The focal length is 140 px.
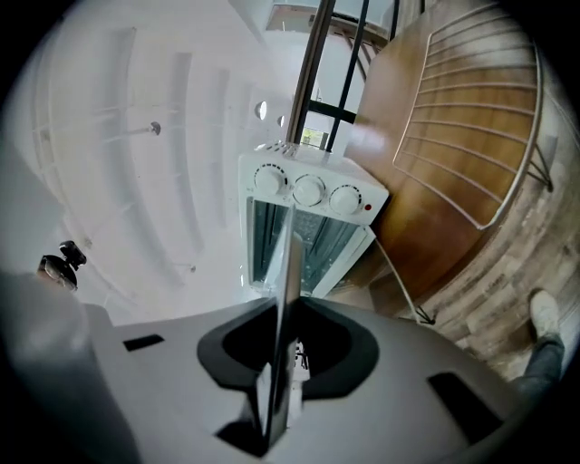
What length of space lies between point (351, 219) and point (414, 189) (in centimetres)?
11.6

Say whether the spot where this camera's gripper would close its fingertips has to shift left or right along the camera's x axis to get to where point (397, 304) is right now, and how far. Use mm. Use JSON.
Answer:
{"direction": "right", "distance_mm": 159}

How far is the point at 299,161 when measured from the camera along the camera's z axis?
0.618 ft

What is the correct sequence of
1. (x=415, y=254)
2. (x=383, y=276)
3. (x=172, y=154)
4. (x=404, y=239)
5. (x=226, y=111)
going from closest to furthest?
(x=415, y=254) < (x=404, y=239) < (x=383, y=276) < (x=172, y=154) < (x=226, y=111)

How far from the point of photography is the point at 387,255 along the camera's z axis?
0.20 metres

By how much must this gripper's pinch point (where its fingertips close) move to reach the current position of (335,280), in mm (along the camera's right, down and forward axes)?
(123, 75, 215)

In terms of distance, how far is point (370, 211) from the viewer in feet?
0.70

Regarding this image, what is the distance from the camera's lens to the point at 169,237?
269.1 centimetres

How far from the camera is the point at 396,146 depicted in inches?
8.07

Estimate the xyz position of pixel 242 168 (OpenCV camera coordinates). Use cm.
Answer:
(-7.3, -9.6, 19.6)

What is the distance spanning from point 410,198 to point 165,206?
3739mm

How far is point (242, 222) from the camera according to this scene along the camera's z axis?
0.873ft

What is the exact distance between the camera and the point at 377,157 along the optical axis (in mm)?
276

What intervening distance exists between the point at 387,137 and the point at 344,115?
19.31 inches

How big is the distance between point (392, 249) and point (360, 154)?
337 millimetres

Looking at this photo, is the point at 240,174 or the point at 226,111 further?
the point at 226,111

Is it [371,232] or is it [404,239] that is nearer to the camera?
[404,239]

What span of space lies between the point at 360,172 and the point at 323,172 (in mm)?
100

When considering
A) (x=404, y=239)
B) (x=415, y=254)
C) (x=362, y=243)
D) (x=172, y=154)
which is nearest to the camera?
(x=415, y=254)

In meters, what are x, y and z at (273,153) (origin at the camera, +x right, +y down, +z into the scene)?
(-0.026, -0.123, 0.203)

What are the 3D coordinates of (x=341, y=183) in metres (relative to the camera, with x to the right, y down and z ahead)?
(0.078, -0.070, 0.193)

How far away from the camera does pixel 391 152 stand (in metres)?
0.22

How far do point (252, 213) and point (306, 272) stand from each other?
340 mm

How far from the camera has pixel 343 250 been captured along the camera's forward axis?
30.0cm

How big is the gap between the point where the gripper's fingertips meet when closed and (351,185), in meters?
0.18

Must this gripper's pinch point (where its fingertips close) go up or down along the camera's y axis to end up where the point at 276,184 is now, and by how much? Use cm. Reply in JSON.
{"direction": "up", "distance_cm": 11.9}
